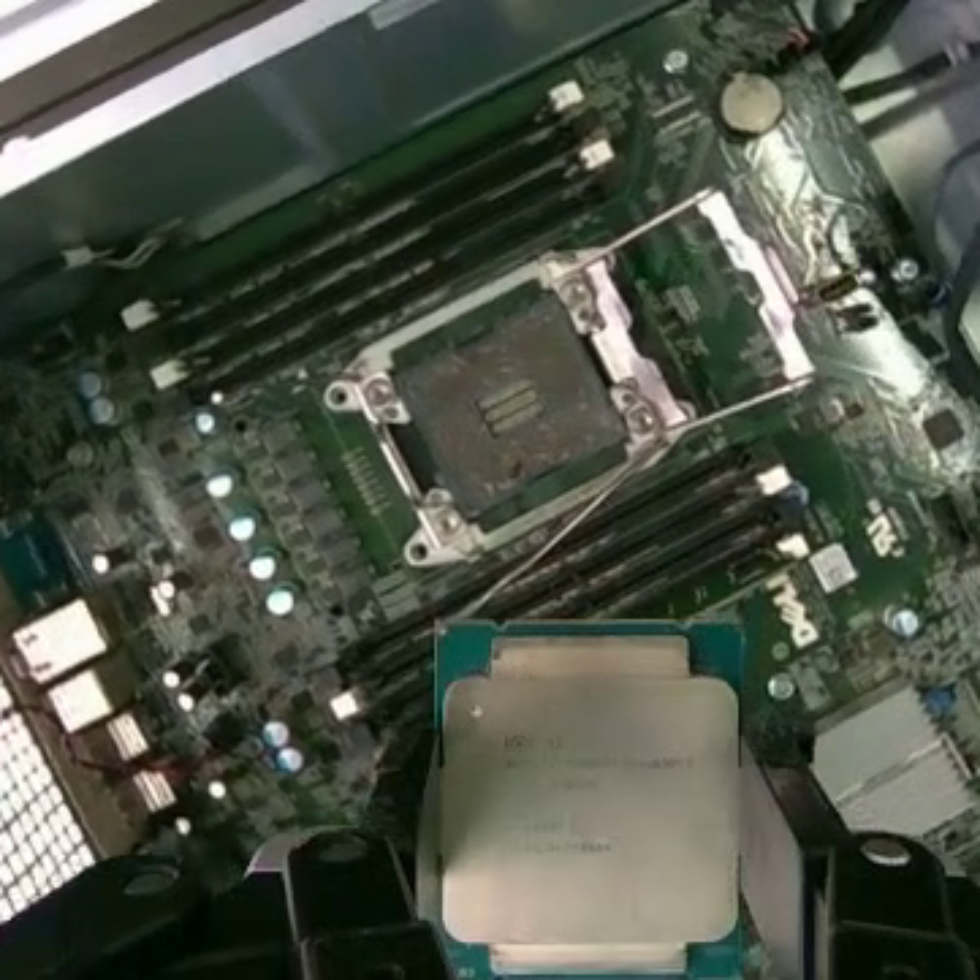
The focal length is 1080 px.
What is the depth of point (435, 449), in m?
0.343
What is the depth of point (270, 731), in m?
0.334
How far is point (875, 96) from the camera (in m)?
0.367
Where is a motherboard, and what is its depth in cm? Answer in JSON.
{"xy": [590, 359], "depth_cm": 34.5}
